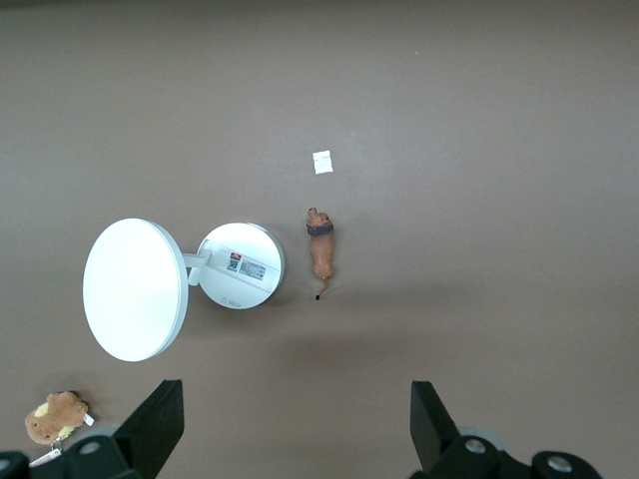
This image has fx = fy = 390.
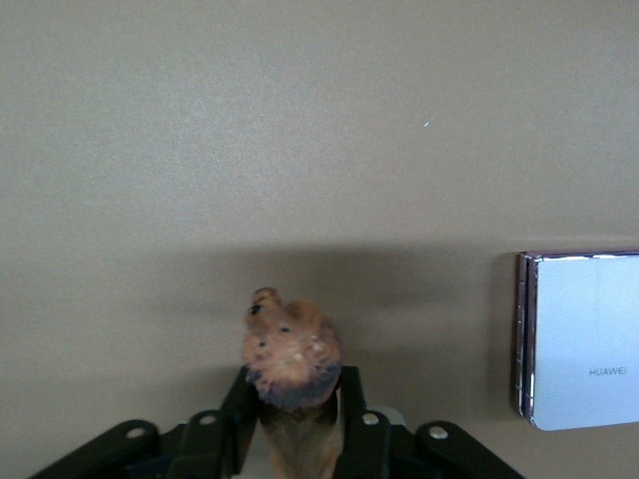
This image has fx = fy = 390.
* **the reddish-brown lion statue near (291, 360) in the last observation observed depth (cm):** 12
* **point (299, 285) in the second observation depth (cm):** 18
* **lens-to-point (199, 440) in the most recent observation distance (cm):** 11
